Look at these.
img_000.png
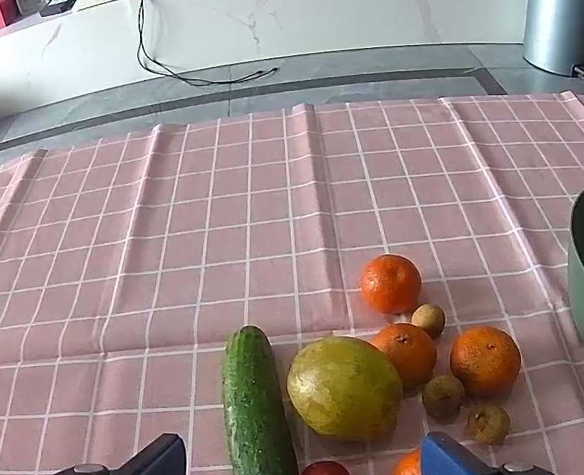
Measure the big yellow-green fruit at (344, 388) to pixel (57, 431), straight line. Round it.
21 cm

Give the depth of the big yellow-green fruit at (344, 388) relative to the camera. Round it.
29 cm

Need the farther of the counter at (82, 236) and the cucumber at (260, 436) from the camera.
the counter

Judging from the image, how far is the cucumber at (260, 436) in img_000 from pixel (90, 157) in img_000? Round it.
45 cm

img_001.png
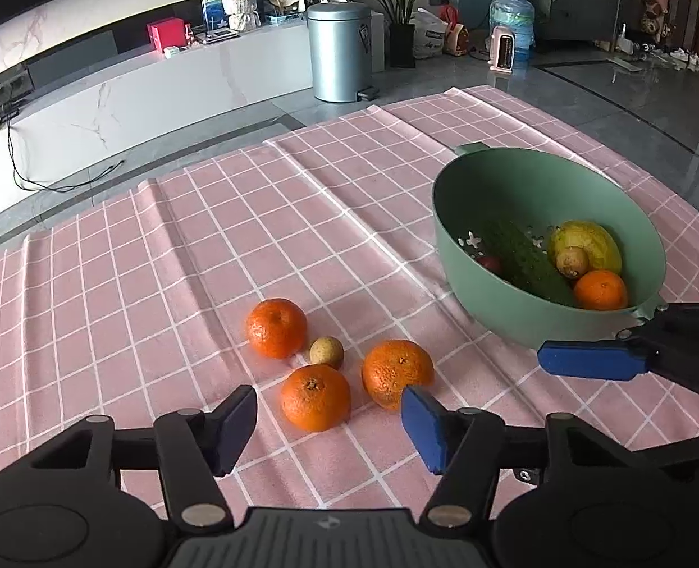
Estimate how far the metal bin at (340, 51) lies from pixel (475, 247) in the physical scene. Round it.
135 cm

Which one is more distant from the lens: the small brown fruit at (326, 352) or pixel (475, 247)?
pixel (475, 247)

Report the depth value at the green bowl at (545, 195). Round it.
36 cm

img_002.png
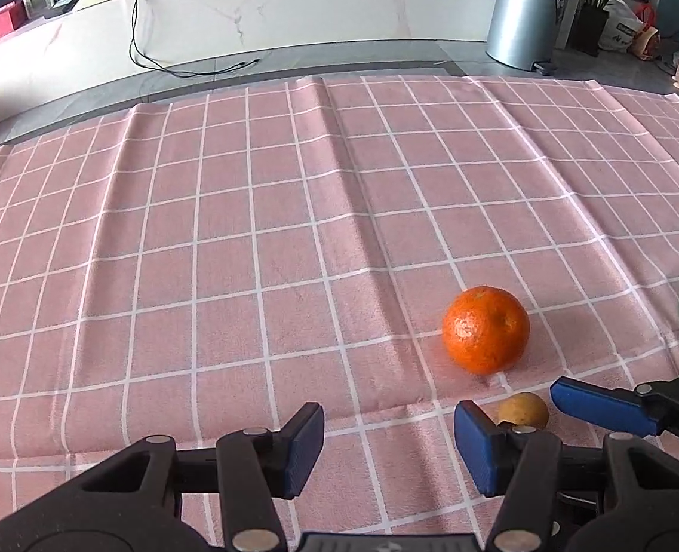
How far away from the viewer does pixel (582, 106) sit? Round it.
41 cm

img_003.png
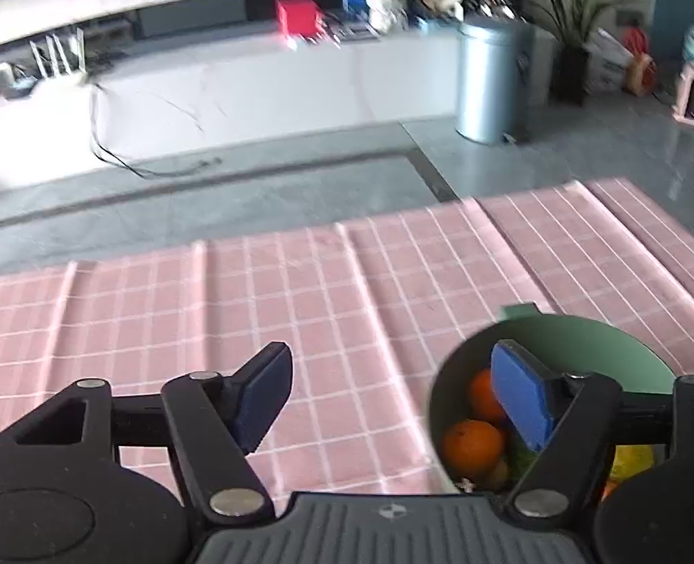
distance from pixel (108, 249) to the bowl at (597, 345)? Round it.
126 cm

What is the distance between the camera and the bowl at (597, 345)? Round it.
38 cm

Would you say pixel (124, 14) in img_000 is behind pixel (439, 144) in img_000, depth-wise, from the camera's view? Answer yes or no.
yes

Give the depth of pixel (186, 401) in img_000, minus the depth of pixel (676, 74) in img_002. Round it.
-119 cm

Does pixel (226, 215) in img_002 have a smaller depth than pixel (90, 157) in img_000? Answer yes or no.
yes

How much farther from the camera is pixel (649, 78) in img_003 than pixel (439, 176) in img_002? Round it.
163 cm

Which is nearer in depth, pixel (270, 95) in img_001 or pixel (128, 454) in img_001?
pixel (128, 454) in img_001

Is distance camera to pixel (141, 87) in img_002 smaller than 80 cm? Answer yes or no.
no

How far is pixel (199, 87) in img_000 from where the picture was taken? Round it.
164 cm

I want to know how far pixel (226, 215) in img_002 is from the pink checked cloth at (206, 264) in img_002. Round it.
4 cm

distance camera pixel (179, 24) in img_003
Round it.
164 cm

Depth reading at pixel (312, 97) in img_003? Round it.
165 cm

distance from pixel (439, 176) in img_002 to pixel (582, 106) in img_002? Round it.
24 cm

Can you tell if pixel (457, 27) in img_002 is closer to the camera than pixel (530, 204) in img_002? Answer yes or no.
no

